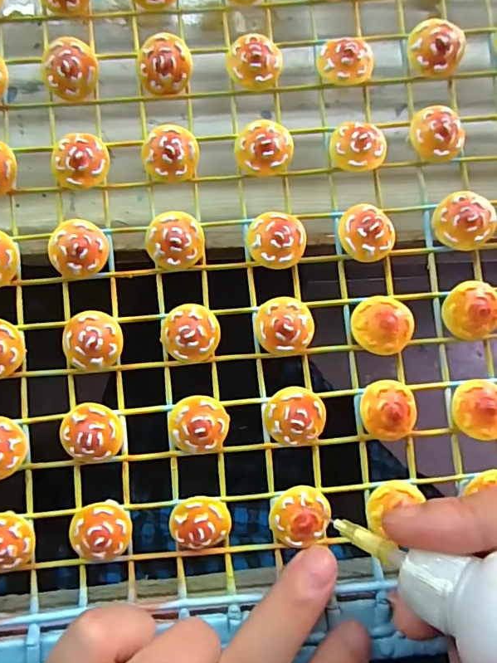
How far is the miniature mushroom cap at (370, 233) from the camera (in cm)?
16.5
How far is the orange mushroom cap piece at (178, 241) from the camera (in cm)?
16.4
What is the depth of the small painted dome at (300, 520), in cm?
15.4
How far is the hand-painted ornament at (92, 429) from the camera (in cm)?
15.8
